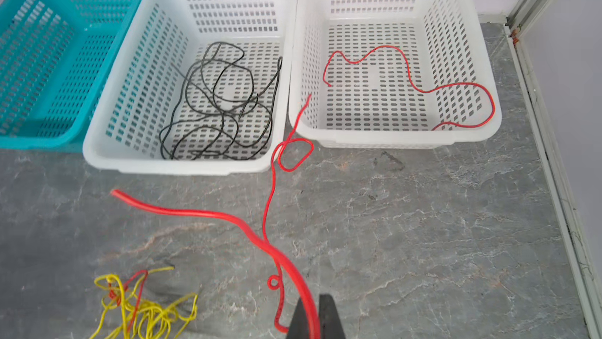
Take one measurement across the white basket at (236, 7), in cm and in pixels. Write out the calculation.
Actual size ≈ 26.8 cm
Opposite edges: (113, 64), (289, 79)
Apparent size = √((289 − 113)² + (79 − 64)²) = 177 px
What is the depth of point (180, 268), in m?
0.363
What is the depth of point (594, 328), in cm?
30.6
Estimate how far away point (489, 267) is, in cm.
33.8
